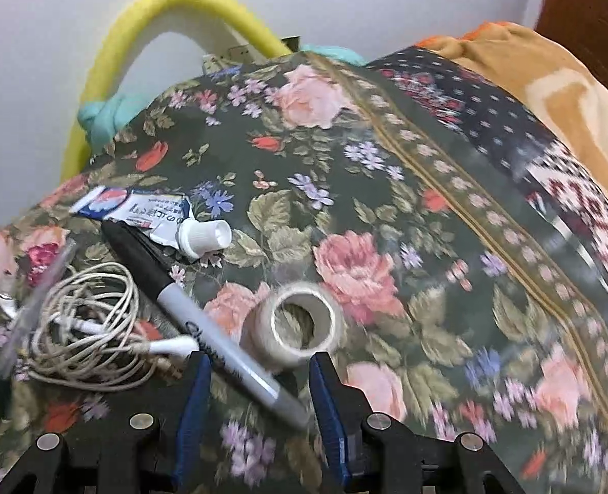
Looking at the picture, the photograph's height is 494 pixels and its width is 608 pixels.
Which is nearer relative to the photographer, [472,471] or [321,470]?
[472,471]

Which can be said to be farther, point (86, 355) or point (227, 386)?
point (227, 386)

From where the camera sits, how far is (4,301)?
10.9 centimetres

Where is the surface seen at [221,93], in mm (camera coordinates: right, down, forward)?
(-58, -119, 215)

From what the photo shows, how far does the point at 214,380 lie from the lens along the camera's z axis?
0.421ft

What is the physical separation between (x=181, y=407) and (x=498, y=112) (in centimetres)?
30.7

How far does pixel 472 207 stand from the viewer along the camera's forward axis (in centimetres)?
20.4

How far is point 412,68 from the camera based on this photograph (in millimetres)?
260

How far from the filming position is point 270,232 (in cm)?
15.9

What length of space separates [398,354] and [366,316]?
26 millimetres

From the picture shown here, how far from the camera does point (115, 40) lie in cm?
48.9

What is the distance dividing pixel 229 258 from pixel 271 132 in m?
0.11

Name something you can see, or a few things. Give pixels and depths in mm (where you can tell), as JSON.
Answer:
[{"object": "orange blanket", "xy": [572, 98]}, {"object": "black-and-grey marker", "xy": [190, 317], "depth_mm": 122}, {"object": "tape roll", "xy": [295, 328], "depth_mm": 144}]

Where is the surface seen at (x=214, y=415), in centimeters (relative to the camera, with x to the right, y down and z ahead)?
(-3.7, 7.3, 11.8)

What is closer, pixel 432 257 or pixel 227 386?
pixel 227 386

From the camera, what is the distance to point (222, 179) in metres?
0.17

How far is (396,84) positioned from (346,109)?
2.77 inches

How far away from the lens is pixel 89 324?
0.359 feet
